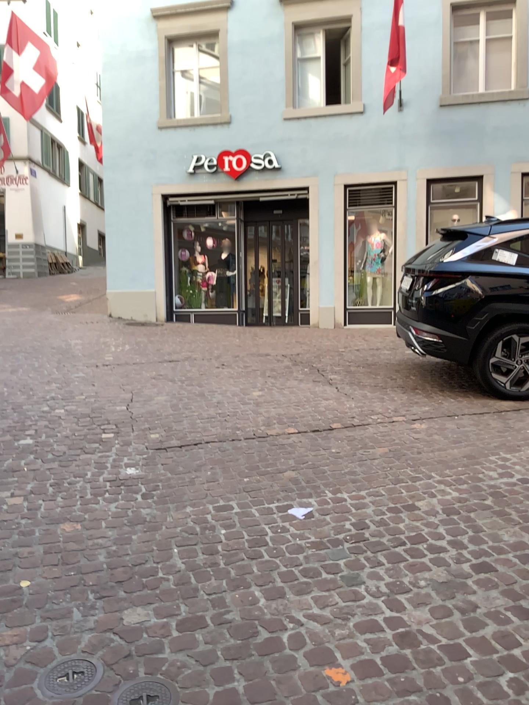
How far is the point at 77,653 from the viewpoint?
6.69ft

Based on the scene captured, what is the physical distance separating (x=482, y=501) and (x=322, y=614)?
4.45 ft

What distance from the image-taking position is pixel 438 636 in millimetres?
2125

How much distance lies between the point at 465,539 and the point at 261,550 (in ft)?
3.21

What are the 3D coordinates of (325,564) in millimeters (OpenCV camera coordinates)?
(264, 951, 2598)

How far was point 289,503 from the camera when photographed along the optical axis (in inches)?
126

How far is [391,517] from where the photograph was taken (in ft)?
9.93

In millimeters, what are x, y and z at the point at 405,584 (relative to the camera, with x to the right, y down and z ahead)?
(584, 978, 2451)

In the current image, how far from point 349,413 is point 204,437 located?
1.31 m

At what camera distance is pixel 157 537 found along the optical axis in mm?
2838

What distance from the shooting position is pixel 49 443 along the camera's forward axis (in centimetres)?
413

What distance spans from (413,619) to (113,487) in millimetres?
1899

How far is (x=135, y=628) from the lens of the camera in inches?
85.3

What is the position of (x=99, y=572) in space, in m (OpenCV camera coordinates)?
(-0.72, 0.96, 2.52)

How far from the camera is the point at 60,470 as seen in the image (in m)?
3.66

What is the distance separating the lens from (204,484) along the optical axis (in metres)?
3.48
